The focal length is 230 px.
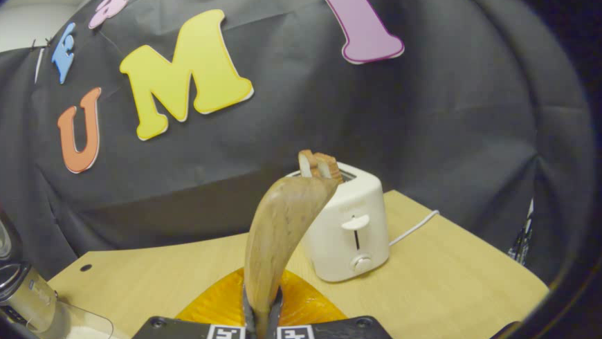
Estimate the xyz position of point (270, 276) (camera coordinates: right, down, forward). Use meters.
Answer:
(-0.011, 0.050, 0.084)

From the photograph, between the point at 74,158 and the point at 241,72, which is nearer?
the point at 241,72

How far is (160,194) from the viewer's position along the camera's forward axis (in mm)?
529

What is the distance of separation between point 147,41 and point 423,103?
0.747 meters

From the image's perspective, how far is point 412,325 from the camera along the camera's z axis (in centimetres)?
18.6

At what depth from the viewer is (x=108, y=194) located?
1.777ft

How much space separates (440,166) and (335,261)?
1.314 feet

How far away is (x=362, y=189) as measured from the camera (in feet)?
0.967

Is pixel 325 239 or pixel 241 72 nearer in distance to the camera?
pixel 325 239

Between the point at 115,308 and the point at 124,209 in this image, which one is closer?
the point at 115,308

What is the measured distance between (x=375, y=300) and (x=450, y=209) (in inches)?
16.33

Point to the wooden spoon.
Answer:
(280, 232)

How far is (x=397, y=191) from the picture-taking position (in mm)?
558

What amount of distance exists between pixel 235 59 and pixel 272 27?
0.123 metres

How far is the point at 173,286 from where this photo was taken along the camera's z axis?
1.158 ft

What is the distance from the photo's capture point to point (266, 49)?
1.417 feet

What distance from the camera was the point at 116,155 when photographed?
1.689ft

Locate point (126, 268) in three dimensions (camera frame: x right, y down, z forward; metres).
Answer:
(-0.477, 0.316, 0.438)
